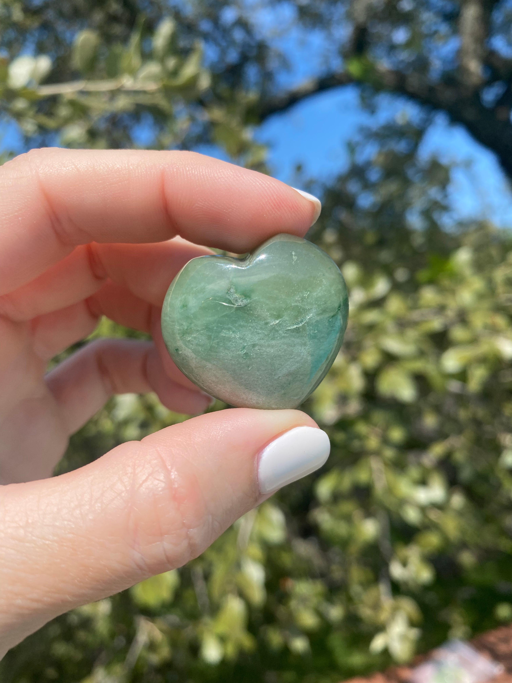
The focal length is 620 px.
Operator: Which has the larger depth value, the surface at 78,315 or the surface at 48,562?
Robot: surface at 78,315
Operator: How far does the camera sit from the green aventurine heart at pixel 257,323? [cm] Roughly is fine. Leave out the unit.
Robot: 10
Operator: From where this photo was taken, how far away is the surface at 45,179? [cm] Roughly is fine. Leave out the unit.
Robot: 11
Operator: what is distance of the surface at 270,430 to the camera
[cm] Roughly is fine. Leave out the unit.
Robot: 10
